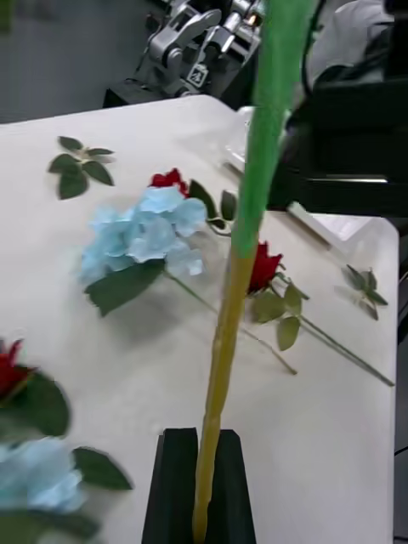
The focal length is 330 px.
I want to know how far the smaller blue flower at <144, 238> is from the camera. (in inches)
Depth: 13 inches.
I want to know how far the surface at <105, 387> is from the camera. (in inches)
Depth: 13 inches.
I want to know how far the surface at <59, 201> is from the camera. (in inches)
Depth: 18 inches.
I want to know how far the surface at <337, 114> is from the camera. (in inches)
Depth: 6 inches.
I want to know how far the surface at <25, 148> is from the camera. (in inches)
Depth: 20 inches.
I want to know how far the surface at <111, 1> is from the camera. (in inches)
Depth: 172 inches.
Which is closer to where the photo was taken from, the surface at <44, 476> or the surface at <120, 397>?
The surface at <44, 476>, it seems.
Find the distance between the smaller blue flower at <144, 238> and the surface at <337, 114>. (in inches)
About 8 inches.
